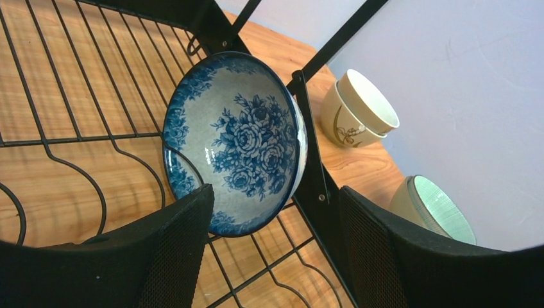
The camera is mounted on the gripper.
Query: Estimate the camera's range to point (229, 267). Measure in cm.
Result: It's 20.9 cm away.
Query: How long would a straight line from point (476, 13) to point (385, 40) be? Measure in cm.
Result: Best guess: 17.0 cm.
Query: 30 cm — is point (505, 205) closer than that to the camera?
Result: no
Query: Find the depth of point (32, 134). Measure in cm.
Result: That's 17.9 cm.
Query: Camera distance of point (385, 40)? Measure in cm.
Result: 62.7 cm, roughly.
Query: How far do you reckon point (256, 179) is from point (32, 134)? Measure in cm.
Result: Around 15.3 cm, point to point.
